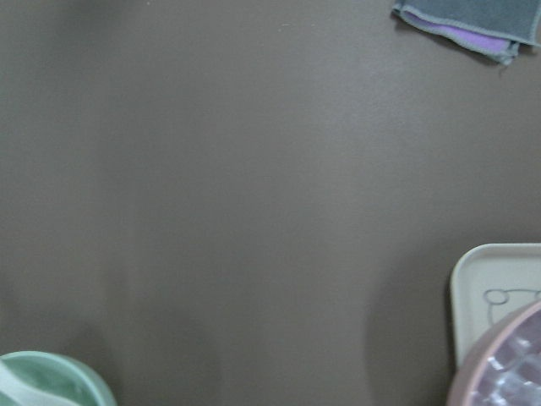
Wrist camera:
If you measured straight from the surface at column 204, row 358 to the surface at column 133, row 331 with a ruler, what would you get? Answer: 0.06 meters
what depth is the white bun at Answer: White bun not visible
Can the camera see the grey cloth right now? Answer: Yes
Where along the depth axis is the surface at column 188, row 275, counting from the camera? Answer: 0.34 meters
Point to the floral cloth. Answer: Floral cloth not visible
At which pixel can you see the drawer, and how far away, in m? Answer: Not in frame
